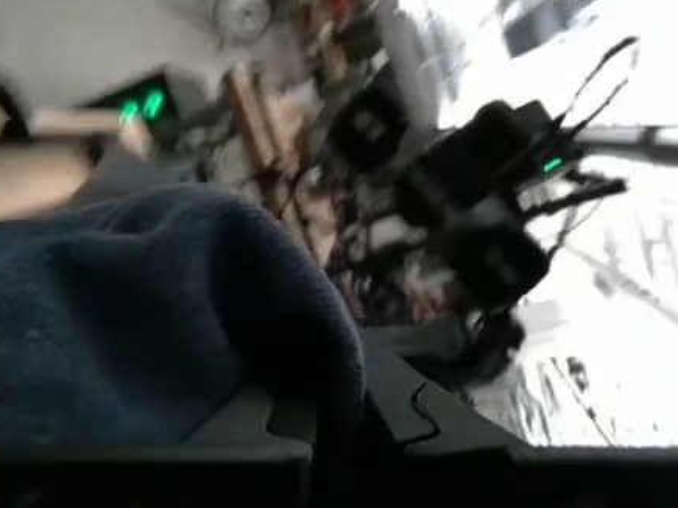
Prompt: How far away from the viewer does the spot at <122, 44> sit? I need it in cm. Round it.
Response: 267 cm

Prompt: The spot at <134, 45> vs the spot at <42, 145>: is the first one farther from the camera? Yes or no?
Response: Yes

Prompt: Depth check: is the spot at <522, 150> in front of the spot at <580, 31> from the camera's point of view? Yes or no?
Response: Yes

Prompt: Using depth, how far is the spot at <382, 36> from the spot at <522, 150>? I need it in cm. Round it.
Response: 499 cm

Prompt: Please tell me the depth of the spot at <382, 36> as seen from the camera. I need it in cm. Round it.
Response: 494 cm

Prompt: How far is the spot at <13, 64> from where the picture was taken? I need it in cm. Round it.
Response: 177 cm

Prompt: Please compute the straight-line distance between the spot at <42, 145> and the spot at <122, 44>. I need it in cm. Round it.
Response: 252 cm

